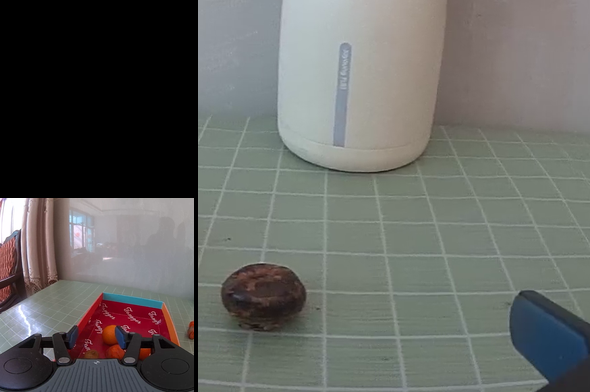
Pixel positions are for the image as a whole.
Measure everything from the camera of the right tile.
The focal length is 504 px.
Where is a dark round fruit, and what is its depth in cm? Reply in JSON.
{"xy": [264, 297], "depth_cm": 22.6}
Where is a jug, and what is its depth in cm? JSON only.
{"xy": [361, 21], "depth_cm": 33.6}
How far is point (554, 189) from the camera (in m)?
0.389
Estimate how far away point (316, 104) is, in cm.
36.7
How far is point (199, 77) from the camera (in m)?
0.483
